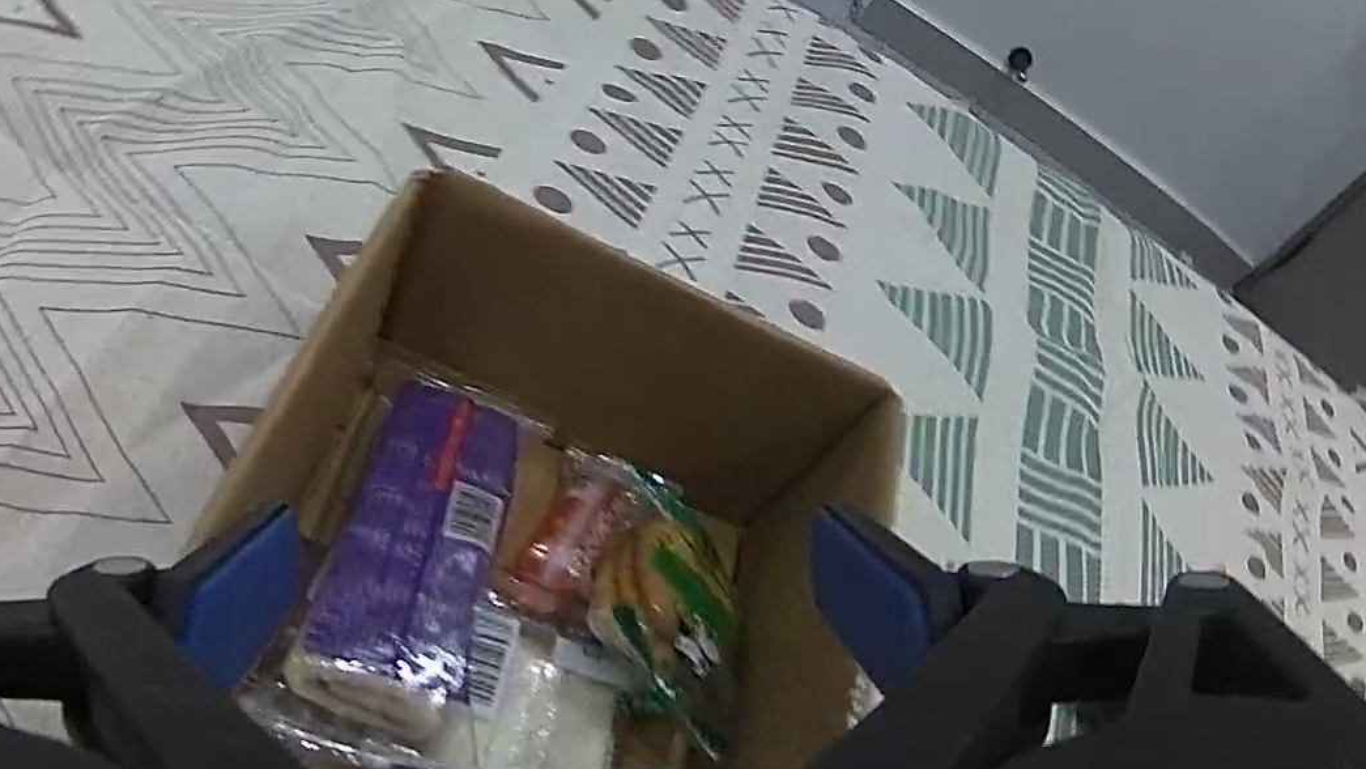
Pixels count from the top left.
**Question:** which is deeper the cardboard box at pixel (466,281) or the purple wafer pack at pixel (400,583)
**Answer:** cardboard box

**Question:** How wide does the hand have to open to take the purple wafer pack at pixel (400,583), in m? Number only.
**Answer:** 0.040

